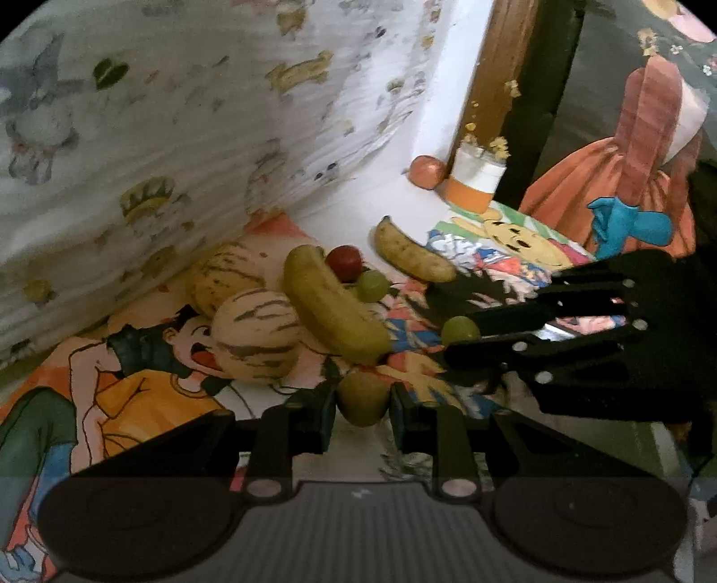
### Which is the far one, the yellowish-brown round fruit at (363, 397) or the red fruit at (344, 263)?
The red fruit.

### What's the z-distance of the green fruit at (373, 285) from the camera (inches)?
10.2 inches.

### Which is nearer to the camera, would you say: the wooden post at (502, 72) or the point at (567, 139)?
The wooden post at (502, 72).

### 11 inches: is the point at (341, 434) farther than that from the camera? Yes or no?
No.

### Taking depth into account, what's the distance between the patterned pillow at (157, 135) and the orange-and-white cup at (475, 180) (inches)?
17.9 inches.

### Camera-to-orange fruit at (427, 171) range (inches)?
20.6 inches.

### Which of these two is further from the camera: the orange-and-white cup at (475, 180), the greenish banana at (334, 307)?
The orange-and-white cup.

